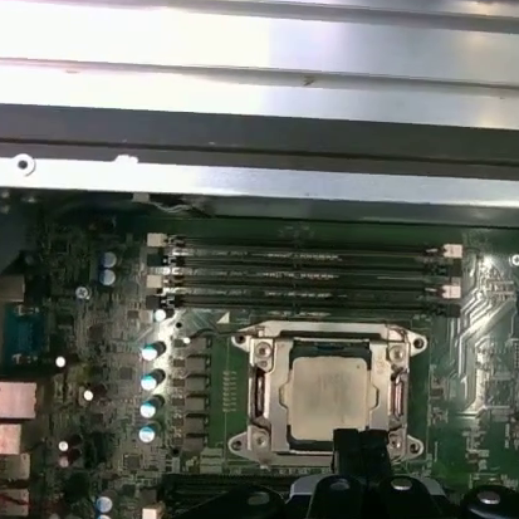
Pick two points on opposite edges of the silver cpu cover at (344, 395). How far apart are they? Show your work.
True size ≈ 8.1 cm
Edges: (249, 392), (406, 397)
Size in the image = √((406 − 249)² + (397 − 392)²) = 157 px
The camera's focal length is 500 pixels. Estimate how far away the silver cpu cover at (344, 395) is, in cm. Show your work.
Depth = focal length × true size / size in the image = 500 × 8.1 / 157 = 25.8 cm
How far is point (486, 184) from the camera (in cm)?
11.7
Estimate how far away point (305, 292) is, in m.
0.261
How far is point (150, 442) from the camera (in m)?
0.258
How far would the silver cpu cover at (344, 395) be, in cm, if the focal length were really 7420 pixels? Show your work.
Depth = focal length × true size / size in the image = 7420 × 8.1 / 157 = 382.8 cm
